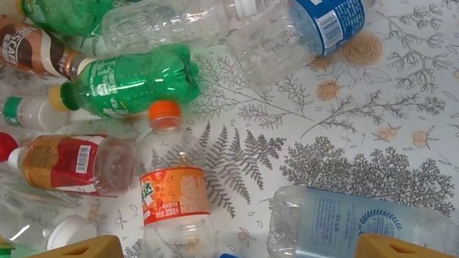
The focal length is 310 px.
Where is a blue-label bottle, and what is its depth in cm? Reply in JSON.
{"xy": [316, 22], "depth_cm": 27.0}
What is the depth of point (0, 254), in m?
0.304
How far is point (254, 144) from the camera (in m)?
0.311
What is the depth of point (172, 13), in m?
0.316
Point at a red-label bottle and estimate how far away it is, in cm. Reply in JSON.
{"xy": [61, 163], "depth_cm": 28.6}
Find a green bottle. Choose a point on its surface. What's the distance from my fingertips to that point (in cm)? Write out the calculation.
Where the fingertips would meet: pixel (239, 250), depth ≈ 9.4 cm
Green bottle: pixel (133, 82), depth ≈ 29.8 cm
Ahead = object depth - fingertip depth = 29.8 - 9.4 = 20.4 cm
Right of the fingertips ≈ -9.9 cm
Down from the fingertips ≈ -8.6 cm
Total distance = √(ahead² + right² + down²) = √(20.4² + (-9.9)² + (-8.6)²) = 24.3 cm
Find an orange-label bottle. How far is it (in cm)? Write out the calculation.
Pixel: (175, 202)
Edges: (141, 199), (205, 188)
Span in pixels = √((205 - 141)² + (199 - 188)²) = 65 px
Real span ≈ 5.5 cm
Distance from the camera = focal length · real span / span in pixels = 310 · 5.5 / 65 = 26.2 cm
